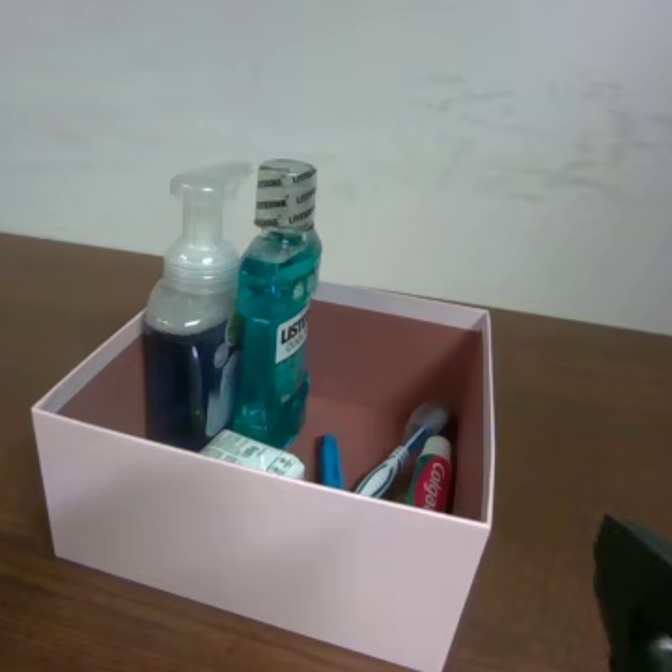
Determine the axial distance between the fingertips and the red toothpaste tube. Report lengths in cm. 22.0 cm
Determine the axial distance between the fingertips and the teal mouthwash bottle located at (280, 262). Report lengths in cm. 23.0 cm
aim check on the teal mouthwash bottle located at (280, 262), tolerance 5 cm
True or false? true
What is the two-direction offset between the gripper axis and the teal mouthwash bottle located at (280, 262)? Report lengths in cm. 0.3 cm to the right / 2.5 cm down
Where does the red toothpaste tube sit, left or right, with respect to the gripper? right
